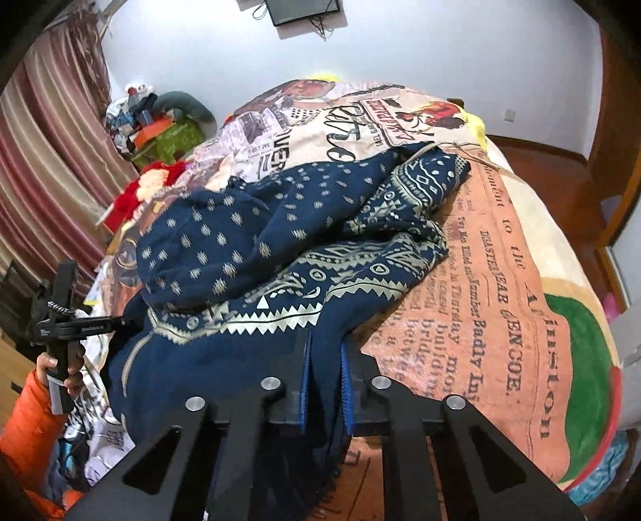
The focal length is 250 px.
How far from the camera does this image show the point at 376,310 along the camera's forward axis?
5.27 inches

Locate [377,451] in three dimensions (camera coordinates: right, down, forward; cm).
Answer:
(2.5, 8.6, 9.2)

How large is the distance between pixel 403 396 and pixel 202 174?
2.177 feet

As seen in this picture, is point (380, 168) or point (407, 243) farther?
point (380, 168)

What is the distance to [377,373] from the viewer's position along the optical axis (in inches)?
3.34

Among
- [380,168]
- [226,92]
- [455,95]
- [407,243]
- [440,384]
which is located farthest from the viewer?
[226,92]

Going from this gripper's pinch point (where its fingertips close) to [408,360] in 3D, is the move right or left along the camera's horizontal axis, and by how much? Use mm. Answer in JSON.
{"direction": "right", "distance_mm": 43}

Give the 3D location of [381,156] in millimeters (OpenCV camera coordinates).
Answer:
(76, -150, 294)

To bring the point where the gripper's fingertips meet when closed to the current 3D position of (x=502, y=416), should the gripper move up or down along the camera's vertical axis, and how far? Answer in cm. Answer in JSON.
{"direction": "down", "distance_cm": 3.4}

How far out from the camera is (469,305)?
0.13 m

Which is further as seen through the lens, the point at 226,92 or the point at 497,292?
the point at 226,92

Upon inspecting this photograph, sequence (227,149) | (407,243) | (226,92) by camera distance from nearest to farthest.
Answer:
(407,243) → (227,149) → (226,92)

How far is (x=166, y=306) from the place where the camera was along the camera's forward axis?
165 millimetres

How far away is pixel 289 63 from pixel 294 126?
46.70 inches

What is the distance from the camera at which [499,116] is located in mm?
1108

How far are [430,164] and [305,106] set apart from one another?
575mm

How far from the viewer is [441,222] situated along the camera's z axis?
0.782 feet

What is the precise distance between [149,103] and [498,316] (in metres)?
1.97

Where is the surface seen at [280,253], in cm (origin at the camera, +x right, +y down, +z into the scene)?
(-3.2, -1.3, 18.3)

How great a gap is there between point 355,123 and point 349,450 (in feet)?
1.65

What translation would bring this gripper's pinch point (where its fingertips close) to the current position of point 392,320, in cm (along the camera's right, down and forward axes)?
(3.9, -0.8, 0.9)

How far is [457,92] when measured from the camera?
3.567ft

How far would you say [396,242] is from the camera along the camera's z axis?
0.598 feet

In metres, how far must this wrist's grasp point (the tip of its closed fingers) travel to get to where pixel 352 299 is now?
0.03

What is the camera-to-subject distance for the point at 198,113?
1.36 m

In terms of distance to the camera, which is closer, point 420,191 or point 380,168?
point 420,191

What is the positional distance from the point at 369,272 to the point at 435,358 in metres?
0.06
